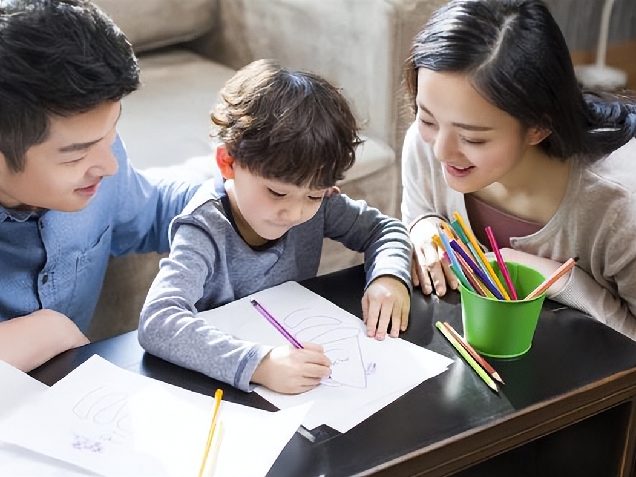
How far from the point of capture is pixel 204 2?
203cm

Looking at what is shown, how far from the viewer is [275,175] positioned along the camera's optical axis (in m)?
1.03

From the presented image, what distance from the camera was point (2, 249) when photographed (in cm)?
111

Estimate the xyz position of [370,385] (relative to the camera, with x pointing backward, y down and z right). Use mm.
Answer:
(-917, 159, 56)

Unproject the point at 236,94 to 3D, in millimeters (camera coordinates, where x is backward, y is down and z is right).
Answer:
(-1078, -183, -103)

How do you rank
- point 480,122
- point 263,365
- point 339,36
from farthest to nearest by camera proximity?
point 339,36 → point 480,122 → point 263,365

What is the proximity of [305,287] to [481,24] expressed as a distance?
406mm

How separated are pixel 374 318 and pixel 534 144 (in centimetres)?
37

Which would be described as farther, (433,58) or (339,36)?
(339,36)

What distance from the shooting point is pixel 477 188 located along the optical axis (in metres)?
1.20

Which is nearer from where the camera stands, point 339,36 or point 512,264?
point 512,264

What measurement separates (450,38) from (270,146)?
0.28 m

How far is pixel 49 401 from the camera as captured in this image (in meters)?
0.88

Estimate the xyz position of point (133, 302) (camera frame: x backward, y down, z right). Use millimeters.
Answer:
(-1482, 112, -323)

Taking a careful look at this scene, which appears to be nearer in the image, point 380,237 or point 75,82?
point 75,82

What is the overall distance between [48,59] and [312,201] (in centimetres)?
36

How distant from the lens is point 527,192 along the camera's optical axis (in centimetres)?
125

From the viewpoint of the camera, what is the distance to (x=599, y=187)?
117cm

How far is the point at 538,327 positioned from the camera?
3.37 ft

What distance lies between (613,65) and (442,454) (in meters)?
2.90

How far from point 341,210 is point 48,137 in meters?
0.42

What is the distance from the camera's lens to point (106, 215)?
125cm

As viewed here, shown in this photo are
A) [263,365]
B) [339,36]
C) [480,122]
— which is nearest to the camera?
[263,365]
